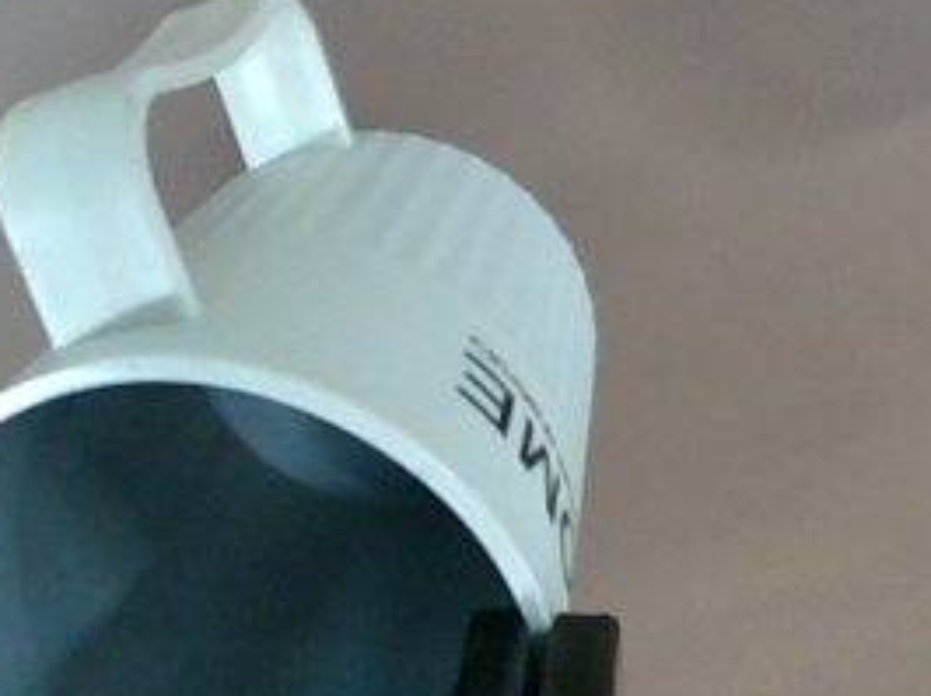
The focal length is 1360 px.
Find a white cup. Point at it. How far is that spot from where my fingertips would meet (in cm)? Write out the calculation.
Where the fingertips would meet: pixel (546, 680), depth ≈ 16.4 cm
White cup: pixel (187, 564), depth ≈ 21.5 cm
Forward = object depth - fingertip depth = 21.5 - 16.4 = 5.1 cm
Right of the fingertips ≈ -6.1 cm
Down from the fingertips ≈ 0.0 cm
Straight-line distance = √(forward² + right² + down²) = √(5.1² + (-6.1)² + 0.0²) = 8.0 cm
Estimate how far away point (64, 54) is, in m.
0.351
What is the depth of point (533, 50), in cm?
34.8
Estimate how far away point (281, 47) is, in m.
0.212
